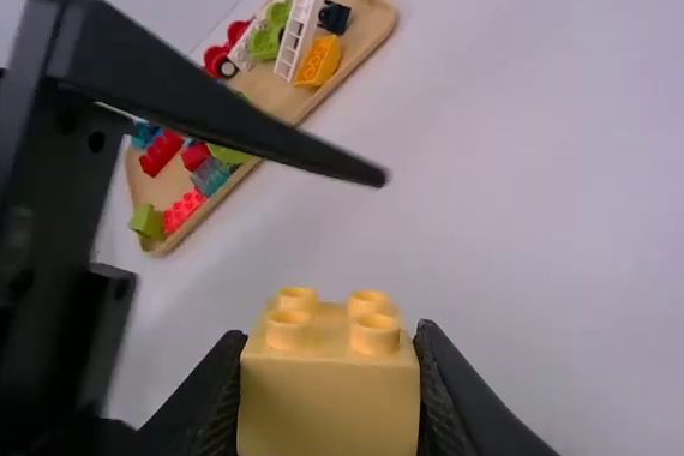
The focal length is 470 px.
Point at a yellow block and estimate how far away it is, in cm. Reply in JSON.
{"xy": [329, 371], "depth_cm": 8.0}
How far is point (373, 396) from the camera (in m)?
0.080
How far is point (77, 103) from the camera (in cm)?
11.2
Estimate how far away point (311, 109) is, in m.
0.484
